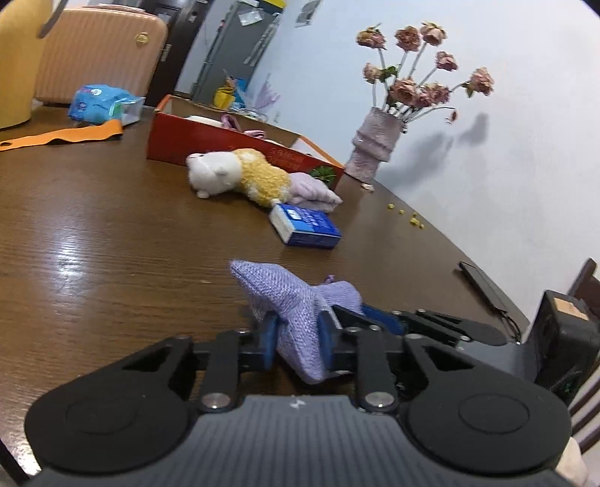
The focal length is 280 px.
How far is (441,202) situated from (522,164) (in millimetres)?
303

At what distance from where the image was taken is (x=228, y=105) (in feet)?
7.726

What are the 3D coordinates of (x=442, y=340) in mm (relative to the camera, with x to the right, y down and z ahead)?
(110, 69, 186)

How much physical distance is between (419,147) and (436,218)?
273mm

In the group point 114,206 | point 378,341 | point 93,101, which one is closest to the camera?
point 378,341

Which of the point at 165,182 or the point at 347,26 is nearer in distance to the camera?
the point at 165,182

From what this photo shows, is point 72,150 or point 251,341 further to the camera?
point 72,150

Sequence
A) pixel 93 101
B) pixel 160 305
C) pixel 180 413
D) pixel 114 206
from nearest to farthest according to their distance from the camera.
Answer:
pixel 180 413 < pixel 160 305 < pixel 114 206 < pixel 93 101

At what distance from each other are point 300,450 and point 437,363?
6.0 cm

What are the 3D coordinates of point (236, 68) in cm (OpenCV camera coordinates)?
(-67.0, -195.2, 250.5)

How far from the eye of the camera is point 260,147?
15.22 inches

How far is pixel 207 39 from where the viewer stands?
331.4 centimetres

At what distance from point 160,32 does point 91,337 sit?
0.598m

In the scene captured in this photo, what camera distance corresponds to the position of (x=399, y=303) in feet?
1.004

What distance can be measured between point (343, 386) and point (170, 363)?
0.428 feet

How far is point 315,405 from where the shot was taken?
0.192 feet

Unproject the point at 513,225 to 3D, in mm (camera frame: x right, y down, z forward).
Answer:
(586, -66, 599)

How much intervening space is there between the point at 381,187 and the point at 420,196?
5.42 inches

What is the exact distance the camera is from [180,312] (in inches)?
6.65

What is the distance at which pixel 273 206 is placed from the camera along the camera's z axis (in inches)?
13.31

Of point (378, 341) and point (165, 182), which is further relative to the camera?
point (165, 182)

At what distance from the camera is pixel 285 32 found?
2.077 metres

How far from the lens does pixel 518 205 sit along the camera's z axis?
587 millimetres
